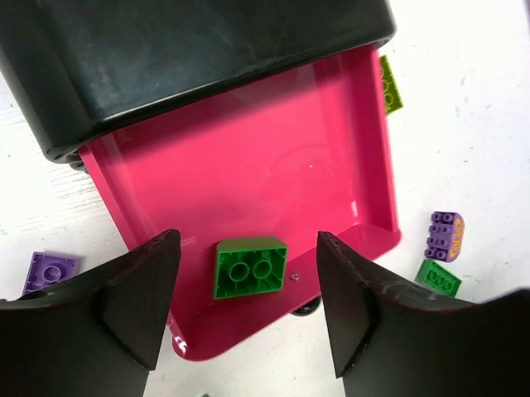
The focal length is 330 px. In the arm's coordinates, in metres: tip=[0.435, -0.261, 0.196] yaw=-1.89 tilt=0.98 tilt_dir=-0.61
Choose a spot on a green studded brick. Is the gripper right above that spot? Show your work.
Green studded brick: at (250, 267)
Where the gripper would land: (214, 231)
Error right in the image ~ 0.021 m
Error up in the image ~ -0.023 m
Image right, in the arm's axes = (cos(yaw), sin(yaw)) = (cos(-1.89), sin(-1.89)) = (-0.314, -0.949)
Image up, in the arm's axes = (-sin(yaw), cos(yaw)) = (0.949, -0.314)
Move = error right * image right + error up * image up = 0.021 * (-0.314, -0.949) + (-0.023) * (0.949, -0.314) = (-0.028, -0.013) m
New position = tip + move = (0.435, -0.261) + (-0.028, -0.013) = (0.407, -0.274) m
Distance to move = sqrt((-0.028)**2 + (-0.013)**2) = 0.031 m
Lined up (within 0.02 m)? 0.031 >= 0.02, so no
